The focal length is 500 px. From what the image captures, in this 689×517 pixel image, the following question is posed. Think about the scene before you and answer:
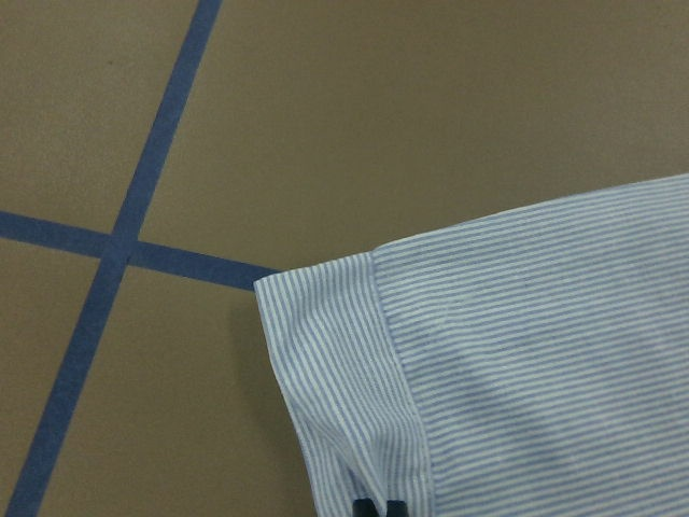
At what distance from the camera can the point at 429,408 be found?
6.68 inches

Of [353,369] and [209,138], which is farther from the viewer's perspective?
[209,138]

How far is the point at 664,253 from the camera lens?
0.193 metres

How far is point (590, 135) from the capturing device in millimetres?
212

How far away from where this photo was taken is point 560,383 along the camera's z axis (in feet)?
0.572

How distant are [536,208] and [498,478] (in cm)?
10.0

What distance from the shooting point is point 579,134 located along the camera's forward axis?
21.2 centimetres

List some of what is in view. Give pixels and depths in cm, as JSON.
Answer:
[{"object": "cuff", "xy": [345, 367], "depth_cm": 17.0}]

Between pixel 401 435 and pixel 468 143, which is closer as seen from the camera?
pixel 401 435

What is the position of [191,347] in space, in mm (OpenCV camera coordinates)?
(-55, 31, 178)

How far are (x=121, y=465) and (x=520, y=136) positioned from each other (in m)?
0.196

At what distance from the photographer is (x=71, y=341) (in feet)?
0.581

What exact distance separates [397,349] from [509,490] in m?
0.057

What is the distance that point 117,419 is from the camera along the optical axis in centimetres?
17.0

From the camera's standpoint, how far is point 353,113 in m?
0.211

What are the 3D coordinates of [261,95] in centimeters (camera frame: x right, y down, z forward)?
(-3.6, -7.0, 21.2)

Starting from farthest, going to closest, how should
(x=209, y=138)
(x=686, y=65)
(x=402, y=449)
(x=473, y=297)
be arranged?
(x=686, y=65) → (x=209, y=138) → (x=473, y=297) → (x=402, y=449)

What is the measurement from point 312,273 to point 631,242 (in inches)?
4.88
